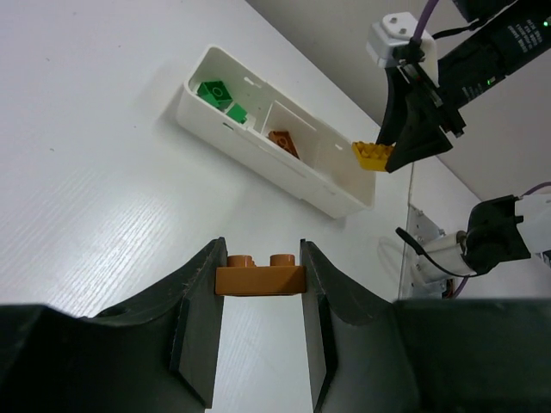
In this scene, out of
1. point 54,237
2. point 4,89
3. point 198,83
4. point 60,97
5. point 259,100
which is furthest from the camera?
point 259,100

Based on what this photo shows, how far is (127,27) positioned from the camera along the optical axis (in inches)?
16.36

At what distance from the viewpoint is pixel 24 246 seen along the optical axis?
0.267 meters

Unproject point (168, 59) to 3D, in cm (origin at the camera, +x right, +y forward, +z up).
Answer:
(-14.3, 43.3, 19.0)

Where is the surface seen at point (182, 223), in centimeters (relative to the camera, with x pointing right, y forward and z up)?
(-10.1, 35.2, -1.7)

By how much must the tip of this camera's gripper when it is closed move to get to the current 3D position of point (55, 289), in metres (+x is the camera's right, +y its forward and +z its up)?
(-0.171, 0.117, -0.047)

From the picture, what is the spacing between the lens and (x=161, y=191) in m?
0.353

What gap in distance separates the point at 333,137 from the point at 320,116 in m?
0.114

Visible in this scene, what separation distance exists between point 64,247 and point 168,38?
310 mm

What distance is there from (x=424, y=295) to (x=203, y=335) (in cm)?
50.1

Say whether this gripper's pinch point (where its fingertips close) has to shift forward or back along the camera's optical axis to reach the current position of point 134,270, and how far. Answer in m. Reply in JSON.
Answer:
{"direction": "forward", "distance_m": 0.157}

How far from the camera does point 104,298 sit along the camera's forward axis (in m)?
0.284

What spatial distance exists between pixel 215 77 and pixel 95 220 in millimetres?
239

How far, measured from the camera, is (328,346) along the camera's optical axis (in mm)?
70

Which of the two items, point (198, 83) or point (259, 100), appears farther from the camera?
point (259, 100)

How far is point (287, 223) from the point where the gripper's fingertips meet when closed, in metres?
0.286

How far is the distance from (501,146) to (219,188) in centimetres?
61.0

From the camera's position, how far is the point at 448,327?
0.103ft

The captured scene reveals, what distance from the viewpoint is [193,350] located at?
0.088m

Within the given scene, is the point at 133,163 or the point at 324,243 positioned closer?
the point at 133,163

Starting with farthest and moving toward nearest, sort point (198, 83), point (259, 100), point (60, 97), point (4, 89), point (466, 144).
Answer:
point (466, 144) > point (259, 100) > point (198, 83) > point (60, 97) > point (4, 89)

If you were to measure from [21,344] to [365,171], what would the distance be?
488 millimetres

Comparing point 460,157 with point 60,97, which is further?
point 460,157

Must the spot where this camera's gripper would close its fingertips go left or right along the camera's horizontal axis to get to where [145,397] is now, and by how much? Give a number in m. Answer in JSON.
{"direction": "left", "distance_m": 0.018}

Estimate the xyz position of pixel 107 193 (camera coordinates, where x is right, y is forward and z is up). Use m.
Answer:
(-0.164, 0.321, 0.013)

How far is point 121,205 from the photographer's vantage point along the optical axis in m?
0.323

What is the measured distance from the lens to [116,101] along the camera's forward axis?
0.366 m
